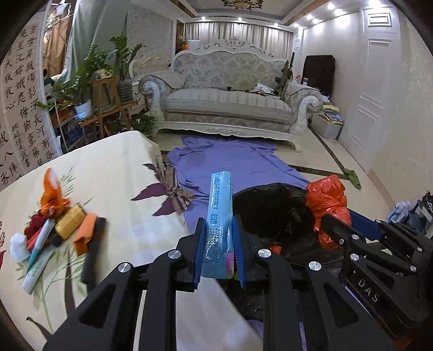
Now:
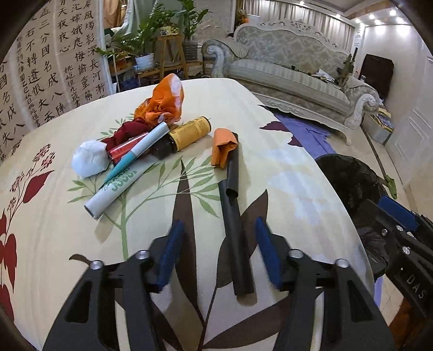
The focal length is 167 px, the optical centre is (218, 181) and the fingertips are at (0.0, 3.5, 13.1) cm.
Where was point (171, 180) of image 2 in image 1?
[62, 266]
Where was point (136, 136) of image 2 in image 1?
[39, 228]
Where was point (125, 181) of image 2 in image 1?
[38, 268]
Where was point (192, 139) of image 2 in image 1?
[73, 227]
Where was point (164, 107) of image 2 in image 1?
[51, 200]
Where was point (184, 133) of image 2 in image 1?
[64, 225]
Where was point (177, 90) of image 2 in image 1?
[54, 183]
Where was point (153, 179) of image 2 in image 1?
[53, 265]
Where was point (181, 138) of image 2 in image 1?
[63, 230]
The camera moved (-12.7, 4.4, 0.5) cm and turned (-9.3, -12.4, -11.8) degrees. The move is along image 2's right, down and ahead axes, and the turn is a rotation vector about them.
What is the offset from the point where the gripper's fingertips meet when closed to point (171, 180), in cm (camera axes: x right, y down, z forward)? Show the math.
Match in image 1: (62, 266)
Lens distortion: too large to triangulate
Estimated depth ≈ 15.4 cm
Right of the camera ≈ -4.5 cm
Down from the camera ≈ -0.1 cm
From the fingertips = (right, down, depth) − fingertips = (-4.5, -0.1, 15.4) − (0.0, 3.5, 13.1) = (-4.5, -3.6, 2.3) cm
Is that point where the fingertips would close? no
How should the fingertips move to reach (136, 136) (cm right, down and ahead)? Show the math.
Match in image 1: (39, 228)
Lens distortion: too large to triangulate
Estimated depth ≈ 16.4 cm
Right of the camera ≈ -9.1 cm
Down from the camera ≈ -5.1 cm
From the fingertips = (right, down, depth) − fingertips = (-9.1, -5.1, 16.4) − (0.0, 3.5, 13.1) = (-9.1, -8.6, 3.3) cm
Is that point where the fingertips would close? no
